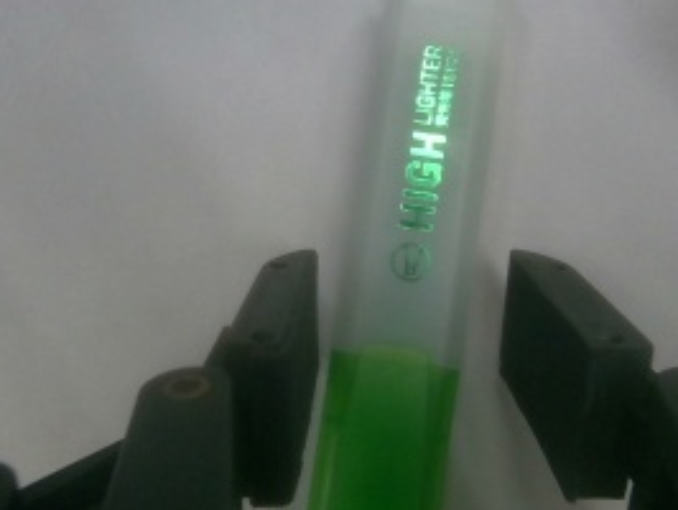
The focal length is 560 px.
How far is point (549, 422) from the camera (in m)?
0.079
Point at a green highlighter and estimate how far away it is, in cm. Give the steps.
Position in the image: (396, 345)
Endpoints: (355, 258), (471, 274)
Size in pixels = √((471 - 355)² + (274 - 258)²) = 117 px
Real size ≈ 2.2 cm
Depth = focal length · real size / size in pixels = 560 · 2.2 / 117 = 10.5 cm
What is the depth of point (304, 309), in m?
0.086
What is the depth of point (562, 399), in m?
0.075
